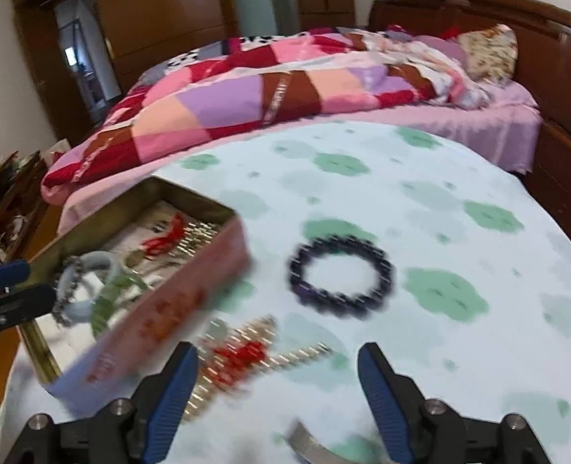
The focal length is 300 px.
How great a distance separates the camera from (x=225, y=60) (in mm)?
1000

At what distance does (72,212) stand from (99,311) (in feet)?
2.387

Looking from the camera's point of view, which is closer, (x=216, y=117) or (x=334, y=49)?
(x=216, y=117)

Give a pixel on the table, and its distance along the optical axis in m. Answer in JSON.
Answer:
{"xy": [503, 280], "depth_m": 0.199}

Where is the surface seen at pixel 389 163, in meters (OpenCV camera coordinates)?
(0.123, -0.084, 0.337)

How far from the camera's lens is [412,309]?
198mm

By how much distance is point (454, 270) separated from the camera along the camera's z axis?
8.50 inches

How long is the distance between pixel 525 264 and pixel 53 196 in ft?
3.687

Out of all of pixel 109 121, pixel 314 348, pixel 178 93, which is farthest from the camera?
pixel 109 121

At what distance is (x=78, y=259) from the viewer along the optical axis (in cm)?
23.9

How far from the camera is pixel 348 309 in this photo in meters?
0.206

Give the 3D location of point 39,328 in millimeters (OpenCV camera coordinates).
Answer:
(-226, 80, 195)

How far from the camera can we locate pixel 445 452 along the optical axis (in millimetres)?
50

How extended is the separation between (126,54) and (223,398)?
339.4 cm

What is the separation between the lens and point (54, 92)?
7.838 ft

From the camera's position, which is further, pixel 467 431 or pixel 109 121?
pixel 109 121

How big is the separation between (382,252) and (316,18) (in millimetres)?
3349

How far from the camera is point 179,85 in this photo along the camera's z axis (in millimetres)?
945
